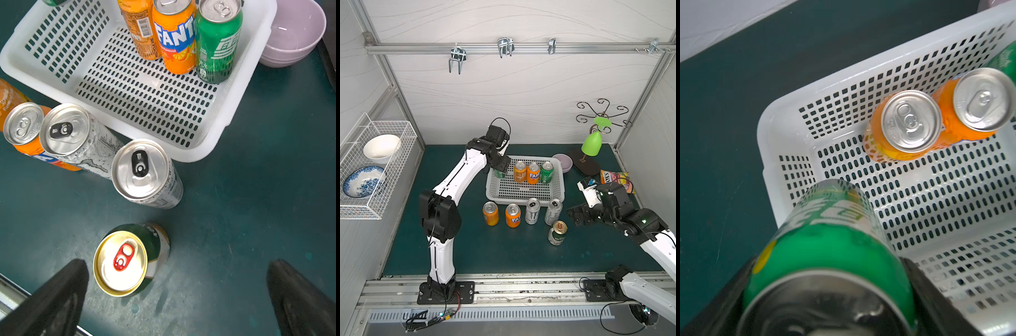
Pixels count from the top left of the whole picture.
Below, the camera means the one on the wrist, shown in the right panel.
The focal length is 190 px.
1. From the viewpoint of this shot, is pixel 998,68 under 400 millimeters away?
Yes.
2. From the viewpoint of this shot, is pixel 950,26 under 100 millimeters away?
No.
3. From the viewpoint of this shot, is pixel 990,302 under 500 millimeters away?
Yes.
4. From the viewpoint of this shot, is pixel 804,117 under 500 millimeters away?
Yes.
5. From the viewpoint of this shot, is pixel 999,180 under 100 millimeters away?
No.
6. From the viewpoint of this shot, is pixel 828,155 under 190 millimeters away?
No.
